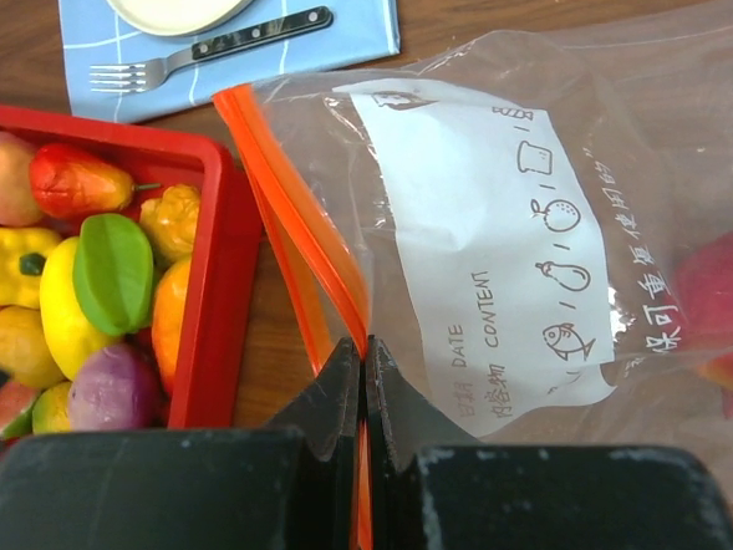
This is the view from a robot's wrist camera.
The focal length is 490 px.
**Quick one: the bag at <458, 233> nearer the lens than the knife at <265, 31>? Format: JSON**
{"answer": true}

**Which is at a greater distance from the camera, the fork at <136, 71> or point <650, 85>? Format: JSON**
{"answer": "fork at <136, 71>"}

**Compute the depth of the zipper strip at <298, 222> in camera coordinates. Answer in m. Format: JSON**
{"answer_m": 0.124}

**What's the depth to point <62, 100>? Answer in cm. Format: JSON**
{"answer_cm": 45.1}

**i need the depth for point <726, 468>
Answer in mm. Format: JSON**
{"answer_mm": 252}

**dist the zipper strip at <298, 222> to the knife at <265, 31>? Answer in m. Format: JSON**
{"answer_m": 0.285}

